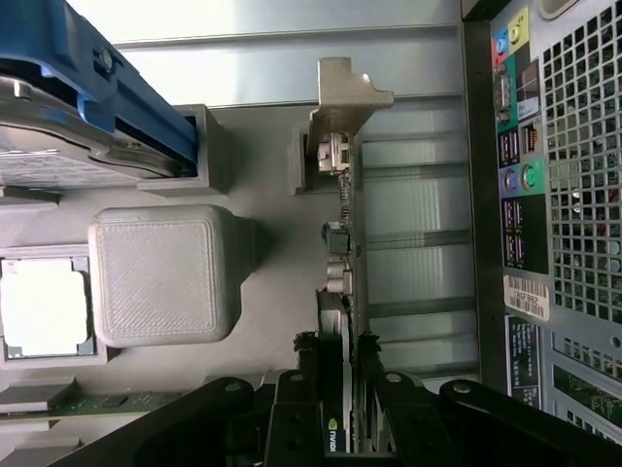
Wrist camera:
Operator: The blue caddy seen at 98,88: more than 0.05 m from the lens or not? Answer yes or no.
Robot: yes
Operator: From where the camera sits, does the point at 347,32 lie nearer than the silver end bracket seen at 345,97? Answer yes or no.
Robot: no
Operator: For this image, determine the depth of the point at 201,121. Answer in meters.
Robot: 0.168 m
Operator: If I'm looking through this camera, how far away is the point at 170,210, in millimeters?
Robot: 73 mm
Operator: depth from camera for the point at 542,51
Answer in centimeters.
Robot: 16.4 cm
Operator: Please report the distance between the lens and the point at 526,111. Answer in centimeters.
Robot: 17.7 cm
